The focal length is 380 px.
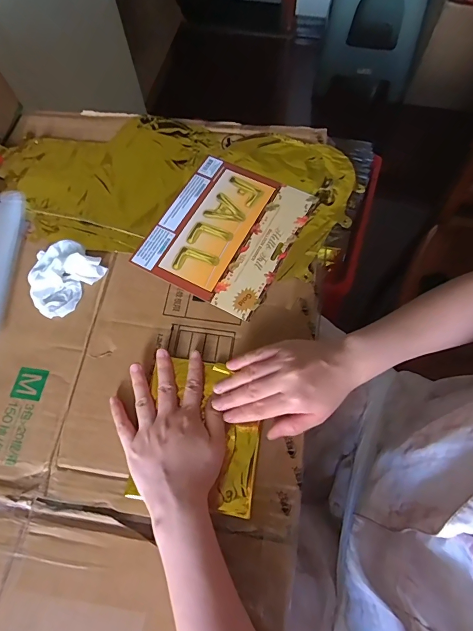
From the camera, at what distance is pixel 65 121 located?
56.7 cm

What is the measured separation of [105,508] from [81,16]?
54.60 inches

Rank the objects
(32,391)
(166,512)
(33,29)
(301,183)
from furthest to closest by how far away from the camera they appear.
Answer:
(33,29) > (301,183) > (32,391) > (166,512)

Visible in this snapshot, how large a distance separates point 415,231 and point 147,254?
155.7 centimetres

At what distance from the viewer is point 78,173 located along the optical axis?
0.528 meters

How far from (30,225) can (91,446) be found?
29.6 centimetres

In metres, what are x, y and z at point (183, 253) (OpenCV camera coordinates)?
(-0.064, -0.075, 0.461)

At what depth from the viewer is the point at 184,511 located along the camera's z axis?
12.49 inches

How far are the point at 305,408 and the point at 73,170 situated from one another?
0.444 meters

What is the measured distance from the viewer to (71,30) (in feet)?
3.916

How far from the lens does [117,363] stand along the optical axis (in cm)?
41.7

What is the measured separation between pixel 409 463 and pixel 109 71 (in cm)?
145.0

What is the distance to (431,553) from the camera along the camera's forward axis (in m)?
0.302

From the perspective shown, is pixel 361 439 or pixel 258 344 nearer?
pixel 258 344

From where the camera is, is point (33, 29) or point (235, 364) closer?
point (235, 364)

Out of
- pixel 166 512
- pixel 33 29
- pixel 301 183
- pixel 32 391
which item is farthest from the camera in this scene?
pixel 33 29

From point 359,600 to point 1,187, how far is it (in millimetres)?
669

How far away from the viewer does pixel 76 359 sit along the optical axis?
1.371ft

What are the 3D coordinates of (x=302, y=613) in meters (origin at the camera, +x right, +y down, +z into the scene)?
(0.077, 0.343, 0.439)

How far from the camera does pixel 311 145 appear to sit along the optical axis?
0.534m

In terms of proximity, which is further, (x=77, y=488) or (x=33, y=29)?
(x=33, y=29)

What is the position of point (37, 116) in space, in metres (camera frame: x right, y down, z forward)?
(-0.297, -0.297, 0.570)

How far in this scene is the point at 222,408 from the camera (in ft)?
1.227
